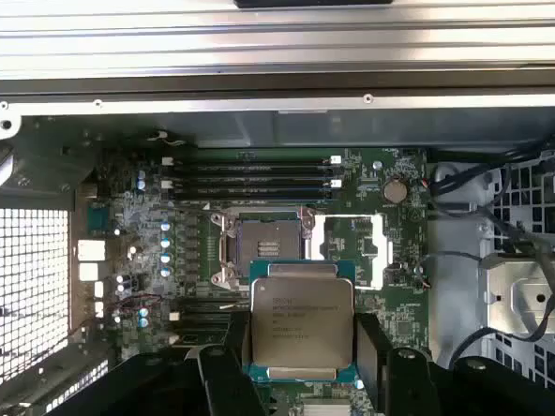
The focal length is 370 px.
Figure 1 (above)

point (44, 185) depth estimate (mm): 252
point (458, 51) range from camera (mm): 345
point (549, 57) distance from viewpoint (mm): 340
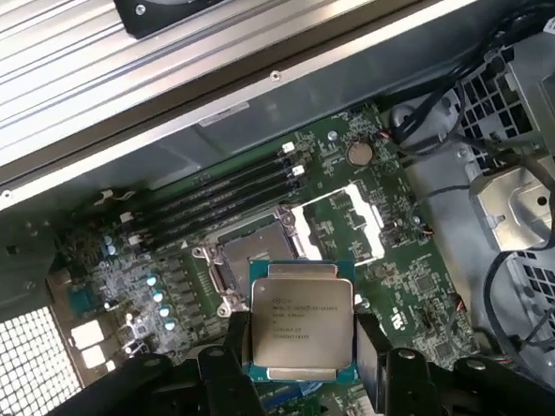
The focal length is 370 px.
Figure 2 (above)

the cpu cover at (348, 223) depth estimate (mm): 315
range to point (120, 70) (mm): 346
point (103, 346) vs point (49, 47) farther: point (49, 47)
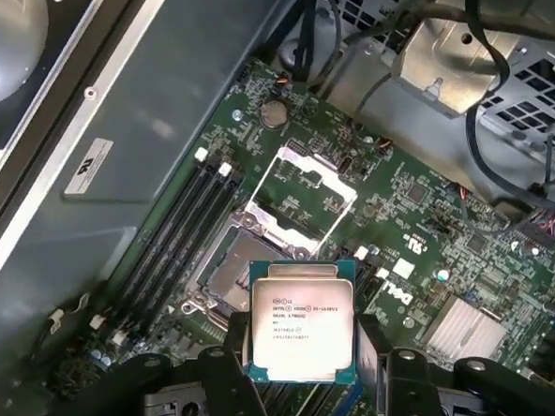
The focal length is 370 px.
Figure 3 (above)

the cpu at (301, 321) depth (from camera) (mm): 152
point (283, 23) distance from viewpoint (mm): 294
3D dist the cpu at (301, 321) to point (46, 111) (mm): 125
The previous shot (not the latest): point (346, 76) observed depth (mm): 215
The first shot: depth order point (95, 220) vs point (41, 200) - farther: point (95, 220)
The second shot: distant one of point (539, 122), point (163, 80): point (163, 80)
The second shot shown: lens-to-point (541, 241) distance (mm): 231
